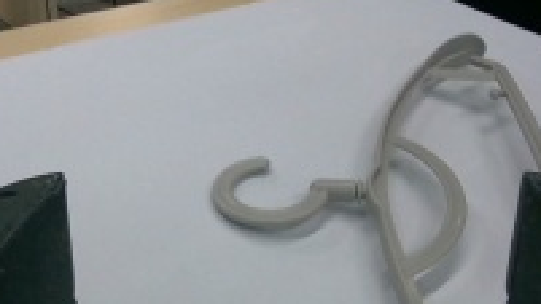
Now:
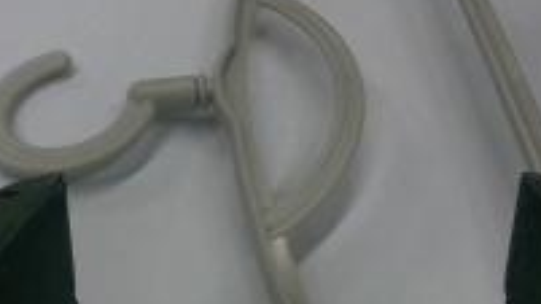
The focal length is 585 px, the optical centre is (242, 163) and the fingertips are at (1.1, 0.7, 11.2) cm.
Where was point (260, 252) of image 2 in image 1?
[398, 284]
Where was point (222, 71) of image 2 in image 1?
[372, 180]
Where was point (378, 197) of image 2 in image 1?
[475, 270]
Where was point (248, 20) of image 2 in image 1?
[388, 154]
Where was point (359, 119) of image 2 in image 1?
[462, 220]
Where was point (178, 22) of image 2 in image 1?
[338, 151]
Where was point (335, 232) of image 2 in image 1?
[446, 285]
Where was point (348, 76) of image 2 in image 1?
[455, 192]
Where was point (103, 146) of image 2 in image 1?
[294, 213]
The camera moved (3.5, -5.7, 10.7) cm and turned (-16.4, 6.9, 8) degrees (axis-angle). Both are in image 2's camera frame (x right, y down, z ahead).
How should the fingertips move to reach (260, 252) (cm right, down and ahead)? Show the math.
Match in image 1: (398, 284)
Lens distortion: small
Without the rotation = (398, 284) rotated by (16.4, -6.9, -8) degrees = (326, 97)
Parallax in y = 97 - 252 = -155 px
Pixels from centre = 97 - 163 = -66 px
Depth = (focal length * move down - pixels from centre * move ahead) / parallax = (585 * (-5.7) - (-66) * 10.7) / (-155) = (-3334.5 - (-706.2)) / (-155) = -2628.3 / (-155) = 17.0 cm
Right of the camera = (x - centre x) * depth / focal length = (260 - 242) * 17.0 / 585 = 0.5 cm
Down from the camera = (y - centre y) * depth / focal length = (252 - 163) * 17.0 / 585 = 2.6 cm
Offset = (right, down, depth) - fingertips = (0.5, 2.6, 17.0) - (1.1, 0.7, 11.2) = (-0.6, 1.9, 5.8) cm
Would the fingertips close on that exact spot? no
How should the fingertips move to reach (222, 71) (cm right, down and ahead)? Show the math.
Match in image 1: (372, 180)
Lens distortion: small
Without the rotation = (372, 180) rotated by (16.4, -6.9, -8) degrees = (292, -3)
Parallax in y = -3 - 71 = -74 px
Pixels from centre = -3 - 163 = -166 px
Depth = (focal length * move down - pixels from centre * move ahead) / parallax = (585 * (-5.7) - (-166) * 10.7) / (-74) = (-3334.5 - (-1776.2)) / (-74) = -1558.3 / (-74) = 21.1 cm
Right of the camera = (x - centre x) * depth / focal length = (222 - 242) * 21.1 / 585 = -0.7 cm
Down from the camera = (y - centre y) * depth / focal length = (71 - 163) * 21.1 / 585 = -3.3 cm
Offset = (right, down, depth) - fingertips = (-0.7, -3.3, 21.1) - (1.1, 0.7, 11.2) = (-1.8, -4.0, 9.9) cm
Would the fingertips close on that exact spot? no
